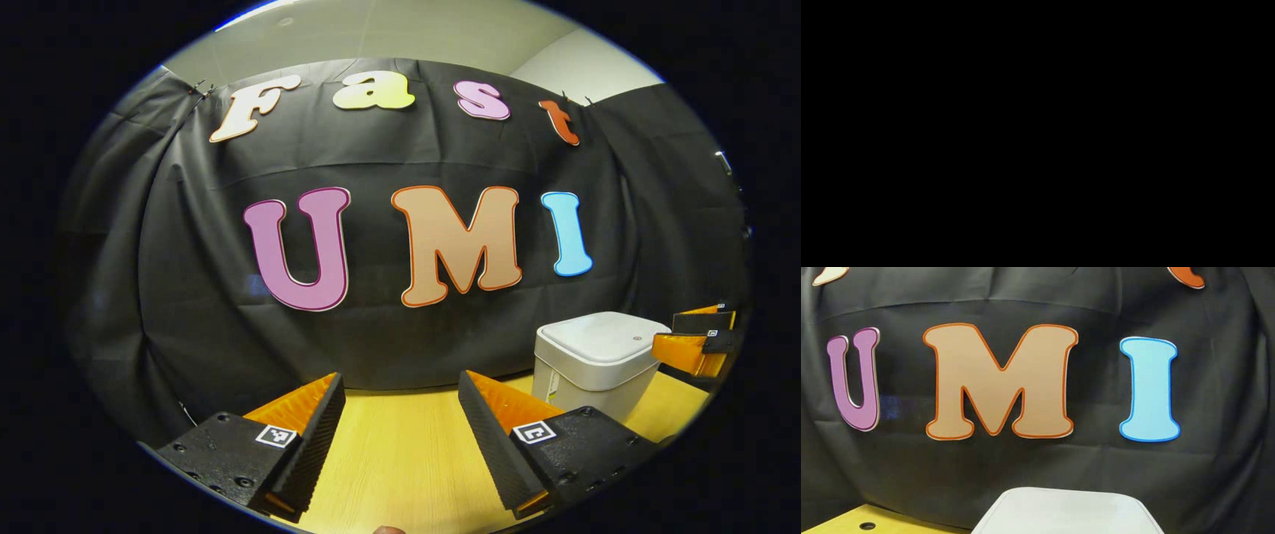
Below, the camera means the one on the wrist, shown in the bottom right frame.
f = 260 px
- Taking depth into account, what's the distance between pixel [868, 441] and pixel [1219, 471] (cm)? Just the number.
= 96.2
- Taking depth into account, what's the distance between pixel [864, 329] and pixel [1187, 365] (cm)? Just the number.
= 85.9
- Taking depth into account, what's the distance between pixel [1013, 478] and pixel [1160, 393] (cm)? Just the number.
= 43.8
- More than 97 centimeters between the camera and pixel [868, 441]? Write 1 for yes and 0 for no.
= 0
- How far is pixel [1041, 408] from where the picture was taken (cm)? Just the number.
= 57.4
- Tell me how far into the scene pixel [1013, 478] sits, measured from the camera. Measure in cm. Just the number.
= 58.0
